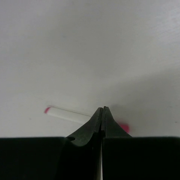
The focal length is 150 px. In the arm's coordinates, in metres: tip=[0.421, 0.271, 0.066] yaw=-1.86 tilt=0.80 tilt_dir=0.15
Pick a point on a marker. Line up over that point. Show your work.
Marker: at (69, 114)
Spot straight below the gripper: (116, 102)
Offset right in the image ≈ -0.073 m
Offset up in the image ≈ -0.024 m
Image right, in the arm's axes = (cos(yaw), sin(yaw)) = (cos(-1.86), sin(-1.86)) = (-0.285, -0.958)
Image up, in the arm's axes = (-sin(yaw), cos(yaw)) = (0.958, -0.285)
Move = offset right × image right + offset up × image up = -0.073 × (-0.285, -0.958) + (-0.024) × (0.958, -0.285) = (-0.002, 0.077) m
New position = tip + move = (0.421, 0.271) + (-0.002, 0.077) = (0.419, 0.348) m
Length of the move = √((-0.002)² + 0.077²) = 0.077 m
Lined up before moving (within 0.02 m)? 0.077 ≥ 0.02, so no
